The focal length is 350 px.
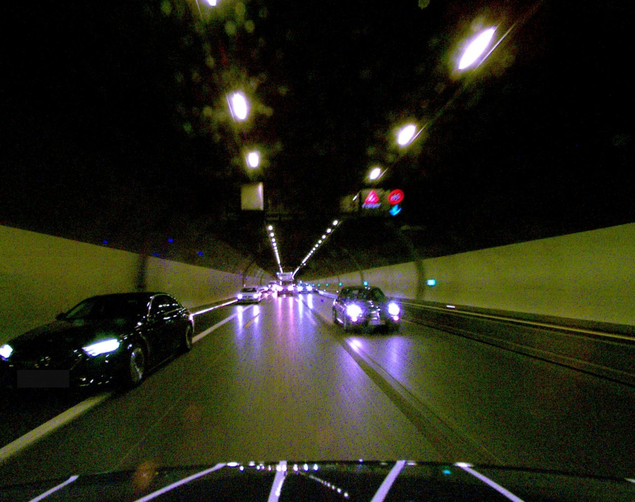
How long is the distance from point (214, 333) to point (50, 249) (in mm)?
5501

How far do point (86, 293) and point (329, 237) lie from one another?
35.8m

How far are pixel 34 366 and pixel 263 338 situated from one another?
22.0ft

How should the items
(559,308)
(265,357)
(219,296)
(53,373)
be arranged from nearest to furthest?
(53,373) < (265,357) < (559,308) < (219,296)

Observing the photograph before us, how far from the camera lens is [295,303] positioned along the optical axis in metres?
28.1

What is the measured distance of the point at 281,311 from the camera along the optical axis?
20.1 meters

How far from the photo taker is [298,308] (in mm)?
22505

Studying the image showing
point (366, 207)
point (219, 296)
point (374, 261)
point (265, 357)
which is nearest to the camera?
point (265, 357)

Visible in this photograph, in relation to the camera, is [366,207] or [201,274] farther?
[201,274]

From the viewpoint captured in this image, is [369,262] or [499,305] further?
[369,262]

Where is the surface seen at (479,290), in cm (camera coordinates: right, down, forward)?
(833, 215, 1905)

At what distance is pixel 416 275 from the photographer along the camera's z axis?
2789 cm

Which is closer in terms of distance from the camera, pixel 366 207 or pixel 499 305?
pixel 499 305

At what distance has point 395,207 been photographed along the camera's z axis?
1985 cm

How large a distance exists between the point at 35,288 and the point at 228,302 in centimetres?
2214

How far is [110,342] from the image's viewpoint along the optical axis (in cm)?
477

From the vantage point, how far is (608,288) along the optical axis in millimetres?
11890

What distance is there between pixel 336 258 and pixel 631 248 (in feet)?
155

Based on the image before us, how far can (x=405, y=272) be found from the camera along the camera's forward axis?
30377 mm

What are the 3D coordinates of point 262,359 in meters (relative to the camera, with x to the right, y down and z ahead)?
(-1.25, 2.43, 7.51)

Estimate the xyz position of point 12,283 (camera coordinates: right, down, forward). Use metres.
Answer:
(-7.51, 0.77, 7.78)

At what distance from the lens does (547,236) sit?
46.4ft

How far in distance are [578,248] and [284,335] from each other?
10502 millimetres
